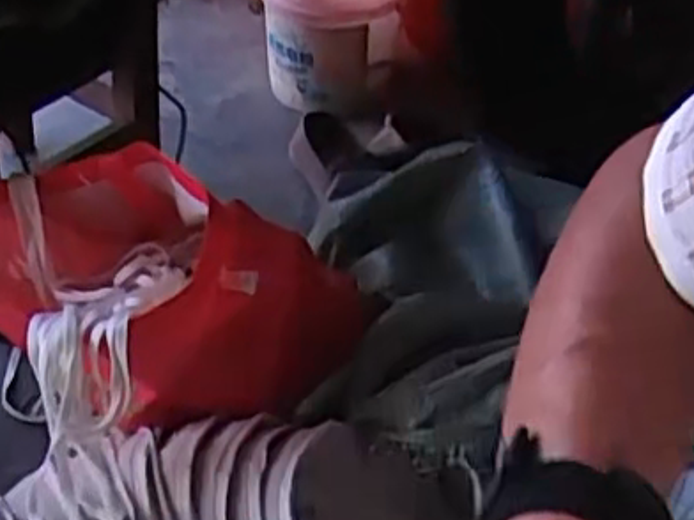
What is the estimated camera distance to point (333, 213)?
44.72 inches

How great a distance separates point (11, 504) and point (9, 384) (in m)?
0.303

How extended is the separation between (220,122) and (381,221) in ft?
1.477

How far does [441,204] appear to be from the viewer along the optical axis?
1082 mm

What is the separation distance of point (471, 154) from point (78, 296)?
1.484ft

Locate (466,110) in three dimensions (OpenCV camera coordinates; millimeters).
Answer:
(200, -253, 1765)

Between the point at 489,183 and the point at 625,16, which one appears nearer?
the point at 489,183

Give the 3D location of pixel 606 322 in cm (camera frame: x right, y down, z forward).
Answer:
(8.5, 2.0, 35.4)

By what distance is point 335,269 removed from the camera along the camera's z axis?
1.056 m

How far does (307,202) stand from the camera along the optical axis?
1395 millimetres

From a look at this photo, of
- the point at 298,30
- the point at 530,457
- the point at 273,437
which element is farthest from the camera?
the point at 298,30

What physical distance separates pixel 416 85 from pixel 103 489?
100.5 centimetres

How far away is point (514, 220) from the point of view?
1.036 metres

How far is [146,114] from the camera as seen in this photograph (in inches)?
49.15

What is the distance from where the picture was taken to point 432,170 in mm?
1101

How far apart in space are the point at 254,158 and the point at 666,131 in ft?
3.478

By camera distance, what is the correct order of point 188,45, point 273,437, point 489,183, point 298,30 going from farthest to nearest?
point 188,45 > point 298,30 > point 489,183 > point 273,437

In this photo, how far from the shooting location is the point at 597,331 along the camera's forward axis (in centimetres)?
35.1

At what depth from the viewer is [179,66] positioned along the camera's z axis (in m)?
1.693

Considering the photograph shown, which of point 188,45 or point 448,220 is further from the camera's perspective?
point 188,45

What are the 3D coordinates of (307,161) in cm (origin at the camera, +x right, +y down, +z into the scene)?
(-5.4, -13.3, 140.1)

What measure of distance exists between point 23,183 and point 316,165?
55.7 cm
